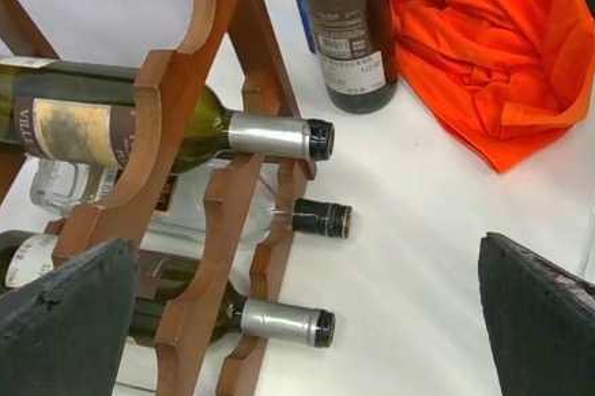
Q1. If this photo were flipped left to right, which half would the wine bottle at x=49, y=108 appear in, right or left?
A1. Right

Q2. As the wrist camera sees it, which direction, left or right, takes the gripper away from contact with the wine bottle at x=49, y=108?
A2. Right

